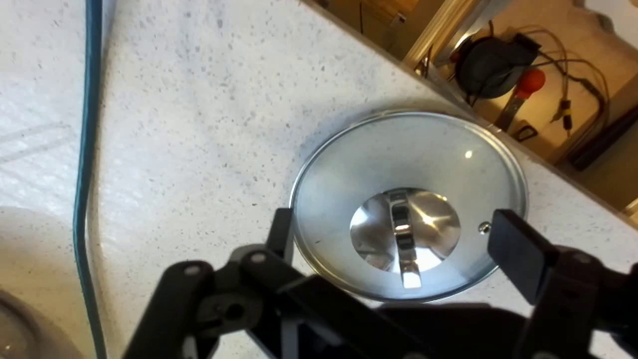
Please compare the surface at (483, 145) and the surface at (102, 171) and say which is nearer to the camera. the surface at (483, 145)
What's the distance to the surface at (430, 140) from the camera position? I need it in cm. 25.2 cm
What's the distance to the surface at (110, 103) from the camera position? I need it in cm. 25.9 cm
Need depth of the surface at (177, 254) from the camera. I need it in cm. 32.5 cm
